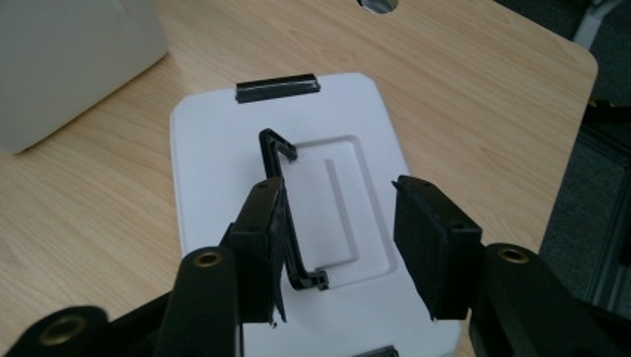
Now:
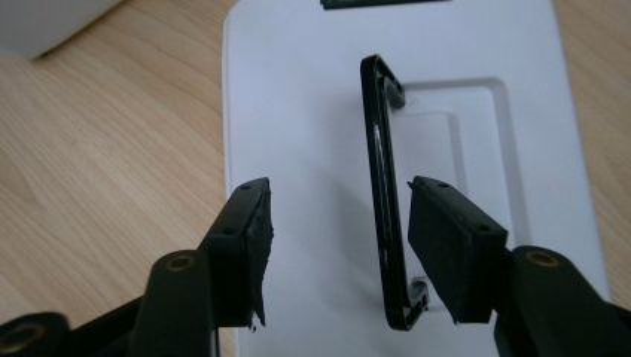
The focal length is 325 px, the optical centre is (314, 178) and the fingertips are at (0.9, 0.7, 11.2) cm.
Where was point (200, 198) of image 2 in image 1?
[158, 240]
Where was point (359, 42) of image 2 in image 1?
[262, 121]
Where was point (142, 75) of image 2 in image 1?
[108, 156]
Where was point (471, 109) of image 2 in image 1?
[340, 155]
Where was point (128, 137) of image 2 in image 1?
[98, 202]
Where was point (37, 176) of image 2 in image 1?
[19, 241]
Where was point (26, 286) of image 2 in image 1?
[7, 334]
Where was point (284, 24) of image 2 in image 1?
[214, 114]
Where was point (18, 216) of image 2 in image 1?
[1, 276]
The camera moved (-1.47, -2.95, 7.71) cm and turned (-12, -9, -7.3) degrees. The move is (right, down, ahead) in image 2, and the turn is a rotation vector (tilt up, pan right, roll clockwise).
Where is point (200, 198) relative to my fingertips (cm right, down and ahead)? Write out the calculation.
Same point in image 1: (158, 240)
Lens distortion: small
Corrected for the turn = (158, 240) rotated by (12, 9, 7.3) degrees = (216, 154)
Parallax in y = 154 − 198 = -44 px
Pixels from centre = 154 − 178 = -24 px
Depth = (focal length × move down − pixels from centre × move ahead) ÷ parallax = (325 × (-2.95) − (-24) × 7.71) ÷ (-44) = (-958.75 − (-185.04)) ÷ (-44) = -773.71 ÷ (-44) = 17.6 cm
Right of the camera = (x − centre x) × depth ÷ focal length = (200 − 314) × 17.6 ÷ 325 = -6.2 cm
Down from the camera = (y − centre y) × depth ÷ focal length = (198 − 178) × 17.6 ÷ 325 = 1.1 cm
From the fingertips = (right, down, depth) − fingertips = (-6.2, 1.1, 17.6) − (0.9, 0.7, 11.2) = (-7.1, 0.4, 6.4) cm
Between the fingers? no
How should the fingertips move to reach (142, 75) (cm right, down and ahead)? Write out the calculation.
Same point in image 1: (108, 156)
Lens distortion: small
Corrected for the turn = (108, 156) rotated by (12, 9, 7.3) degrees = (175, 68)
Parallax in x = 175 − 142 = 33 px
Pixels from centre = 175 − 314 = -139 px
Depth = (focal length × move right − pixels from centre × move ahead) ÷ parallax = (325 × (-1.47) − (-139) × 7.71) ÷ 33 = (-477.75 − (-1071.69)) ÷ 33 = 593.94 ÷ 33 = 18.0 cm
Right of the camera = (x − centre x) × depth ÷ focal length = (142 − 314) × 18.0 ÷ 325 = -9.5 cm
Down from the camera = (y − centre y) × depth ÷ focal length = (75 − 178) × 18.0 ÷ 325 = -5.7 cm
From the fingertips = (right, down, depth) − fingertips = (-9.5, -5.7, 18.0) − (0.9, 0.7, 11.2) = (-10.4, -6.4, 6.8) cm
Between the fingers? no
